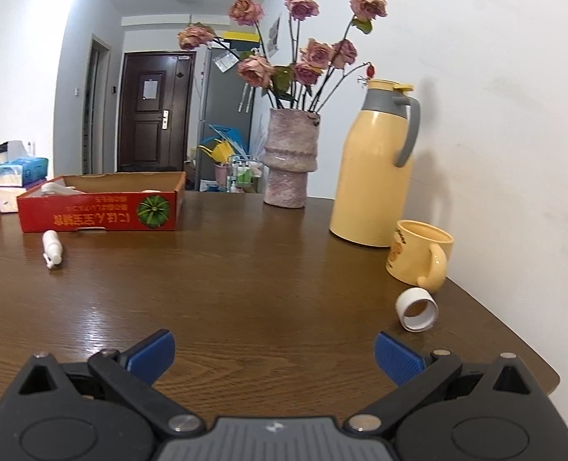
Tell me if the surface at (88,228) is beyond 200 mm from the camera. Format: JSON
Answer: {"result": true}
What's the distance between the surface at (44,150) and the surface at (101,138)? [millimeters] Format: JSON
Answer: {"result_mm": 1449}
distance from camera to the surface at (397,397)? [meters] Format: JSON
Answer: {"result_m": 0.062}
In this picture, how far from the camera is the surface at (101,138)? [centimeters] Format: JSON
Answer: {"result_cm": 357.2}
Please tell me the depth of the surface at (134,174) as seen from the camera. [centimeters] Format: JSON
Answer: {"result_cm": 67.0}
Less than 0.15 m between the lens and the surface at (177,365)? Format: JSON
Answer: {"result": false}
